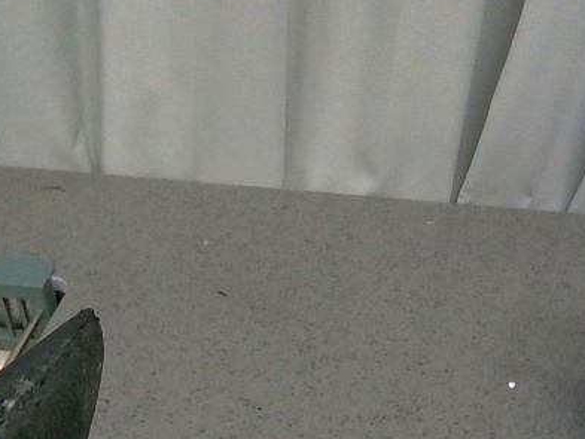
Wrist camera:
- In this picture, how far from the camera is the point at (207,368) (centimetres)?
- It's about 44.3 cm away.
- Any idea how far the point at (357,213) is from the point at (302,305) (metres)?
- roughly 0.161 m
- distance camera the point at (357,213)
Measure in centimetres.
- 63.2 cm from the camera.
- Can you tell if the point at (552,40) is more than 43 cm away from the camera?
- yep
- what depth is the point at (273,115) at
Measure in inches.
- About 24.0 in.
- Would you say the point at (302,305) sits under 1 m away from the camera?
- yep
